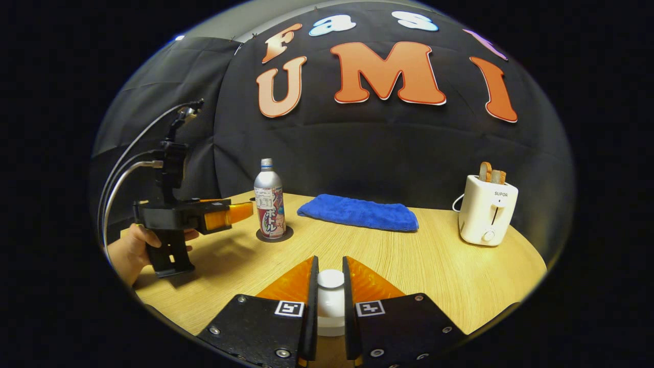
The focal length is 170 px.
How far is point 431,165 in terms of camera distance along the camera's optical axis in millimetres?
387

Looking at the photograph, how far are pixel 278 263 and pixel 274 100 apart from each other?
628 mm

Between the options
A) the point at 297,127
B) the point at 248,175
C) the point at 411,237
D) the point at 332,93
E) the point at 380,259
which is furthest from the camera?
the point at 248,175

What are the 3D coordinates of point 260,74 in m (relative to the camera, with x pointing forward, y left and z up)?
(0.513, 0.307, 0.587)

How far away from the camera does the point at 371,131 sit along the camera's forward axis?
16.99 inches

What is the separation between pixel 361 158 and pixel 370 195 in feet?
0.454

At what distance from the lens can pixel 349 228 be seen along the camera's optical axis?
0.370 meters

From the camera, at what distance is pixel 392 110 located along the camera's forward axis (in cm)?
37.9

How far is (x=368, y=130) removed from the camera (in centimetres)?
43.4

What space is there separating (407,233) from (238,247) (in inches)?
14.54

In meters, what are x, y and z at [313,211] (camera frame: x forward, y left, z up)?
(0.433, 0.039, -0.073)

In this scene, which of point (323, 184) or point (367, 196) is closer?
point (367, 196)

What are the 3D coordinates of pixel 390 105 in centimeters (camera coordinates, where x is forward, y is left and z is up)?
(37.4, -17.4, 26.3)

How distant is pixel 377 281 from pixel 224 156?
0.948 m

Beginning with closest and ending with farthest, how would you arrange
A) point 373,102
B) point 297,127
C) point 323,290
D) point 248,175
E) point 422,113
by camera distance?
point 323,290, point 422,113, point 373,102, point 297,127, point 248,175

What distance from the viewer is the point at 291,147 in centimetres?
57.3

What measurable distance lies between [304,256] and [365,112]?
17.42 inches

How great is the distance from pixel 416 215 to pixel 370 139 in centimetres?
28.7

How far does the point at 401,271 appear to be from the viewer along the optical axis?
0.210 metres

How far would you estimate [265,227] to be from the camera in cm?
30.9

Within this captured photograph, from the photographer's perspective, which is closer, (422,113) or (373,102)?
(422,113)

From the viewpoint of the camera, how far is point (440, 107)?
12.08 inches
